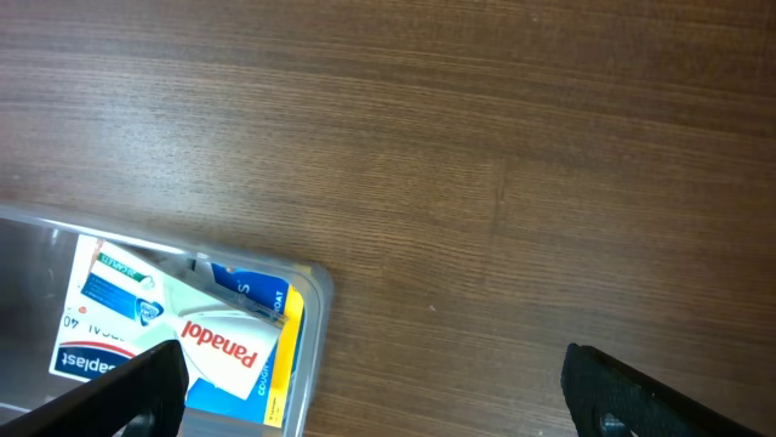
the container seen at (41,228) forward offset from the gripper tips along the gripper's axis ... 20.4 cm
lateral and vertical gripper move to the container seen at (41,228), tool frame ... Left 27.4 cm / down 6.6 cm
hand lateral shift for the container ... Left 27.4 cm
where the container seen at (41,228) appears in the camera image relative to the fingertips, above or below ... Above
